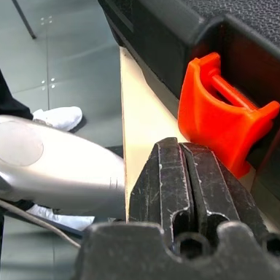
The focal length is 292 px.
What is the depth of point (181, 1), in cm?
9.5
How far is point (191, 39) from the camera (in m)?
0.088
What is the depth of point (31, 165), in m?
0.291
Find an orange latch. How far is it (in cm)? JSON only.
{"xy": [221, 117], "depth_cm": 8.3}
